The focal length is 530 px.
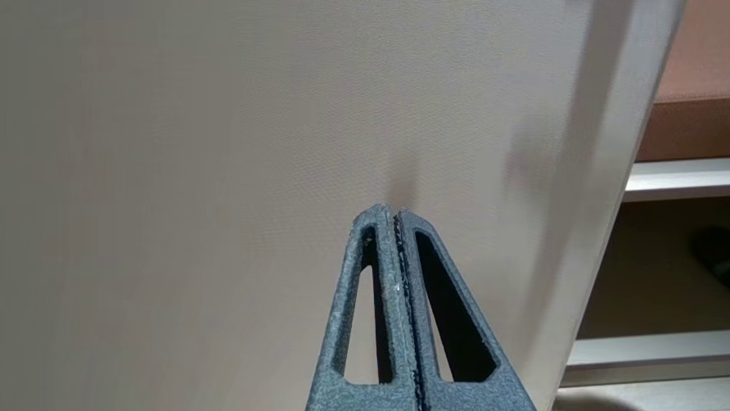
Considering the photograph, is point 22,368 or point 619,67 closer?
point 619,67

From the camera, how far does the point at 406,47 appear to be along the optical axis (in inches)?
17.34

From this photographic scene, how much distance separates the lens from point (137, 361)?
0.620m

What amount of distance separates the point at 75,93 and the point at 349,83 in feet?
0.734

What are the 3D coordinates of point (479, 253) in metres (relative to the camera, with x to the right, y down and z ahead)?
(0.122, 0.052, 0.579)

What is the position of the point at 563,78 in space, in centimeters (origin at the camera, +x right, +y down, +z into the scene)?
(16.9, -10.8, 47.1)

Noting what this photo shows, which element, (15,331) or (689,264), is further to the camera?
(689,264)

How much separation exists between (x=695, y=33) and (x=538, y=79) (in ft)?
1.511

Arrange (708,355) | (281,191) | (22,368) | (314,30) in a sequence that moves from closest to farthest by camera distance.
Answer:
(314,30)
(281,191)
(22,368)
(708,355)

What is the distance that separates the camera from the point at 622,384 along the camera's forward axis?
3.044 feet

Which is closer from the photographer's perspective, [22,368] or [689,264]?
[22,368]

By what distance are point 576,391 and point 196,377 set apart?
0.645 meters

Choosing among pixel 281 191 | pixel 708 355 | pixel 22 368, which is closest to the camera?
pixel 281 191

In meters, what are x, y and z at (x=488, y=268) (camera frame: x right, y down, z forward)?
(0.136, 0.070, 0.594)

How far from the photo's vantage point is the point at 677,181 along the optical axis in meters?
0.669

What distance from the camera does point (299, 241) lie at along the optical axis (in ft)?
1.780

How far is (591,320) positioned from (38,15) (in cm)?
92.4

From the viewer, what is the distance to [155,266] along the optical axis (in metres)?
0.540

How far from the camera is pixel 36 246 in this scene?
1.671 ft

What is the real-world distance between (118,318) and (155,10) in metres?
0.346

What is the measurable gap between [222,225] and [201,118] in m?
0.114

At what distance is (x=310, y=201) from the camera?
51.6 centimetres

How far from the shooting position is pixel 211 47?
422mm
